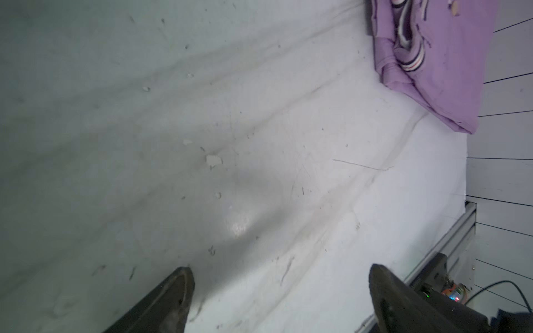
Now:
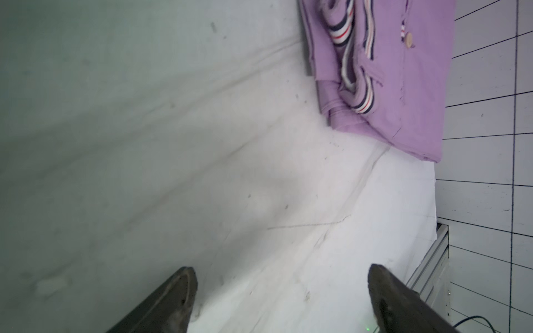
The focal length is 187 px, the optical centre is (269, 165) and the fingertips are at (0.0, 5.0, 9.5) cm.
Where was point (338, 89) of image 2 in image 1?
[393, 47]
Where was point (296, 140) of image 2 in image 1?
[356, 90]
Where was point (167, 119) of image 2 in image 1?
[275, 56]
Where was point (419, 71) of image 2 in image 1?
[460, 39]
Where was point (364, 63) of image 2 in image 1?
[419, 22]
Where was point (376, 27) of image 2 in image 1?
out of view
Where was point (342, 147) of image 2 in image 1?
[390, 104]
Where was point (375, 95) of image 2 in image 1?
[426, 53]
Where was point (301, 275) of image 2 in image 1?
[354, 207]
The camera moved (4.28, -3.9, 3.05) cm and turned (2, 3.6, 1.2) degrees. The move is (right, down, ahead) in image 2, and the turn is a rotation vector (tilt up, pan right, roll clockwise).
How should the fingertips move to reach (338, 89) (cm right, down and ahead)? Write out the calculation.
Match in image 1: (393, 47)
Lens distortion: small
With the camera's turn undone = (393, 47) rotated by (-2, -3.6, -1.2) degrees = (372, 58)
Disparity in x = 372 - 338 = 34 px
Pixels from centre = 372 - 269 = 103 px
Depth = (focal length × move right - pixels from centre × move ahead) / disparity = (187 × 4.28 - 103 × 3.05) / 34 = (800.36 - 314.15) / 34 = 486.21 / 34 = 14.3 cm
Right of the camera ≈ 5.3 cm
Down from the camera ≈ -5.4 cm
Offset = (right, down, depth) - fingertips = (5.3, -5.4, 14.3) - (0.0, 5.0, 9.5) = (5.3, -10.4, 4.8) cm
Between the fingers? no
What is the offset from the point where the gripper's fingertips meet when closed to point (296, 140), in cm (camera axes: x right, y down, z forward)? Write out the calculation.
Match in image 1: (356, 90)
Lens distortion: small
With the camera's turn undone = (356, 90) rotated by (-2, -3.6, -1.2) degrees = (340, 98)
Disparity in x = 340 - 296 = 44 px
Pixels from centre = 340 - 269 = 71 px
Depth = (focal length × move right - pixels from centre × move ahead) / disparity = (187 × 4.28 - 71 × 3.05) / 44 = (800.36 - 216.55) / 44 = 583.81 / 44 = 13.3 cm
Right of the camera = (x - centre x) × depth / focal length = (296 - 269) × 13.3 / 187 = 1.9 cm
Down from the camera = (y - centre y) × depth / focal length = (140 - 165) × 13.3 / 187 = -1.8 cm
Offset = (right, down, depth) - fingertips = (1.9, -1.8, 13.3) - (0.0, 5.0, 9.5) = (1.9, -6.8, 3.8) cm
Between the fingers? no
